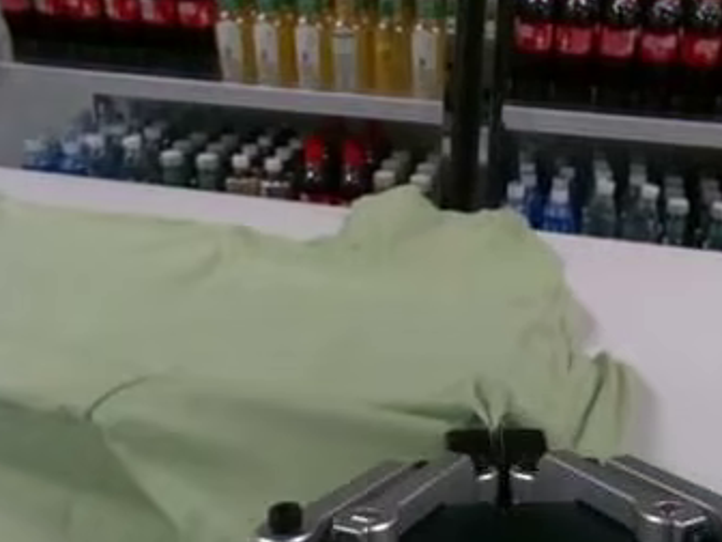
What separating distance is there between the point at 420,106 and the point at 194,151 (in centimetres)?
53.1

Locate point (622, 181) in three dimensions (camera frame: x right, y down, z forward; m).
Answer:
(0.534, -0.183, 1.379)

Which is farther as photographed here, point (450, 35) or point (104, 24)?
point (104, 24)

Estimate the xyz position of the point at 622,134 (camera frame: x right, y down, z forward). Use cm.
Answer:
(46.3, -24.3, 119.7)

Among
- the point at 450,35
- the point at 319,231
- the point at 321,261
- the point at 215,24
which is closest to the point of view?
the point at 321,261

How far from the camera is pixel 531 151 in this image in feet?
4.817

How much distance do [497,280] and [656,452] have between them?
17.8cm

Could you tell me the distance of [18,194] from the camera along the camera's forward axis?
65.6 cm

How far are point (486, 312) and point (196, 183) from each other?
1172 mm

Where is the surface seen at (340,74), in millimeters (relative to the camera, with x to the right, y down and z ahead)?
(-33, -364, 1332)

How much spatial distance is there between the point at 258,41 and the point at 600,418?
45.94 inches

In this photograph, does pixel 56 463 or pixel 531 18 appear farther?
pixel 531 18

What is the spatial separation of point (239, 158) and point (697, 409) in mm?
1213

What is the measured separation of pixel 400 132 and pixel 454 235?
102.3 centimetres

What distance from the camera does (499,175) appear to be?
4.252 ft

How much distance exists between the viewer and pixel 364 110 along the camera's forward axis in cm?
131.3

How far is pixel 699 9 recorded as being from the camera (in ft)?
3.693

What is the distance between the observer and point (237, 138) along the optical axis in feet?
5.251

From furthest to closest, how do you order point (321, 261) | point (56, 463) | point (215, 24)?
point (215, 24), point (321, 261), point (56, 463)

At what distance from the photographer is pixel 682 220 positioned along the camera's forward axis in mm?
1245

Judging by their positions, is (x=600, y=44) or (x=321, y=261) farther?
(x=600, y=44)

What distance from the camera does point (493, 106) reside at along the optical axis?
1.220 metres

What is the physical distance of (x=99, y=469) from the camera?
0.330 metres
